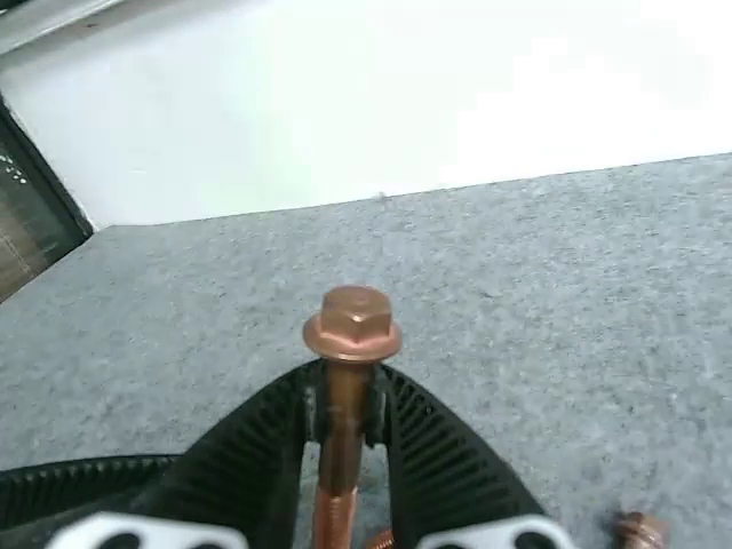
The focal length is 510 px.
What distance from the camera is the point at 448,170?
0.479 metres

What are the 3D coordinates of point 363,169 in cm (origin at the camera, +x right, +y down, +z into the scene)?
(-1.7, -10.4, 51.0)

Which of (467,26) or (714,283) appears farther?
(467,26)

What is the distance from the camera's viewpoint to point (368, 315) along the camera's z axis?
0.098m

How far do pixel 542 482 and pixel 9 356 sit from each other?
1.650ft

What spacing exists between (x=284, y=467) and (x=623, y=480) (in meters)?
0.176

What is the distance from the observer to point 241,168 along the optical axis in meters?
0.563

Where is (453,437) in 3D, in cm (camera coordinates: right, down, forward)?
(1.3, 2.9, 9.3)

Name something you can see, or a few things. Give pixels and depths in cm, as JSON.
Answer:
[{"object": "copper bolt", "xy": [349, 344], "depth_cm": 9.9}]

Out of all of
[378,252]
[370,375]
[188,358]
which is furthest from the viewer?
[378,252]

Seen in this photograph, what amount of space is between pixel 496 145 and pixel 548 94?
2.32 inches

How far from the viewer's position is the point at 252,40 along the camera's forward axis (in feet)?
1.542

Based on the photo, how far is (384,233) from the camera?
1.491 ft

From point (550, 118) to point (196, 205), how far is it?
1.355 feet

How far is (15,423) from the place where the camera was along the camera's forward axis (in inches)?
15.43

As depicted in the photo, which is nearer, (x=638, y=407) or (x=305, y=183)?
(x=638, y=407)

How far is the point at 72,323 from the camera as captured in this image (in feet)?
1.673

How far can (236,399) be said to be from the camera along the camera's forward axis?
1.086ft
